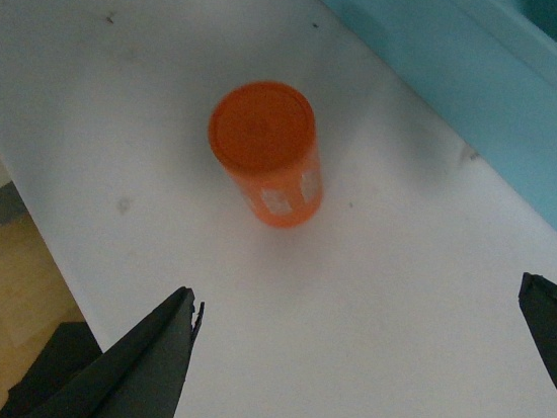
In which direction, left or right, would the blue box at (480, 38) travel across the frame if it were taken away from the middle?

right

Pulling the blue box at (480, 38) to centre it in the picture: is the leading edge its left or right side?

left

